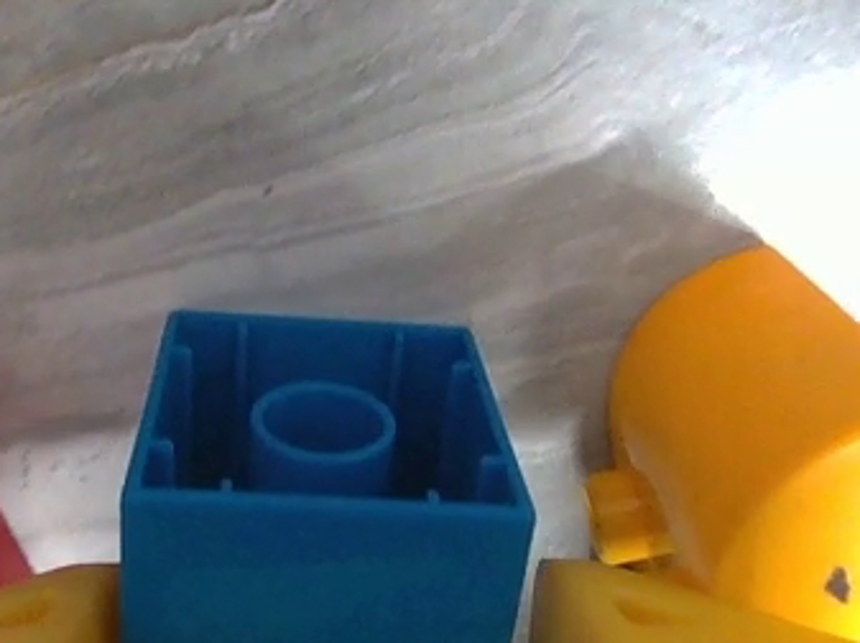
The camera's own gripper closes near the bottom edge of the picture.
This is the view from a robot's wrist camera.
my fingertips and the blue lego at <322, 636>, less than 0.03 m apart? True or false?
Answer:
True.
